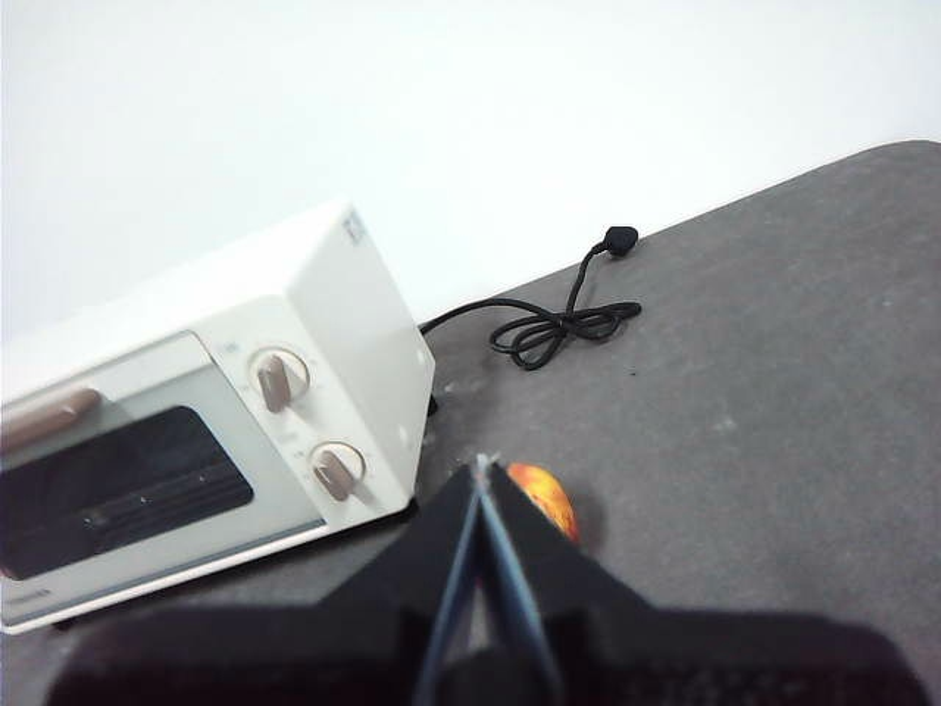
Input: is the oven at (208, 414) left of the jaws
Reply YES or NO.
Output: YES.
Input: Distance from the jaw tips to the oven at (208, 414) along the approach axis? A rough figure will do. Tell me briefly.
Output: Approximately 27 cm.
